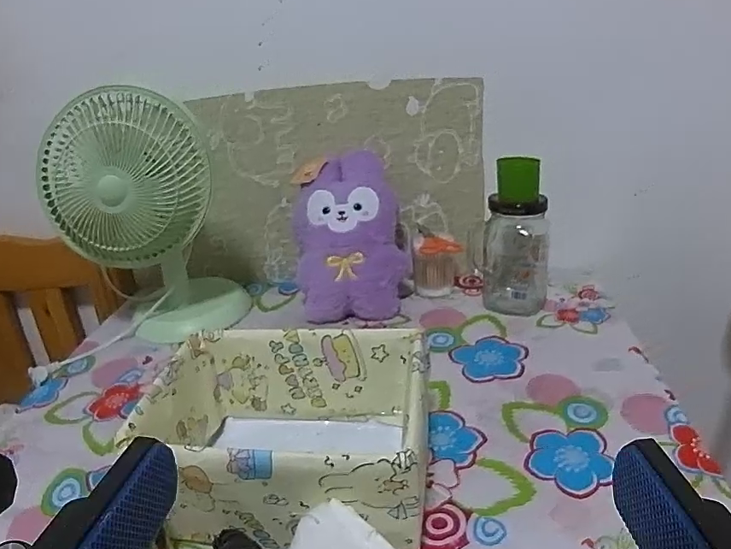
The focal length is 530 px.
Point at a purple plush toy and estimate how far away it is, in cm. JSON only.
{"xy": [353, 268], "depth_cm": 62.8}
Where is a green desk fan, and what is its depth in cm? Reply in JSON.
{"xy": [125, 183], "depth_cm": 49.7}
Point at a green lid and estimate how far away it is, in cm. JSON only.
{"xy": [518, 175], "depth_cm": 57.8}
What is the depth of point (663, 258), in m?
0.739
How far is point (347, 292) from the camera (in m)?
0.631
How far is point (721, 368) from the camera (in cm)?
81.2
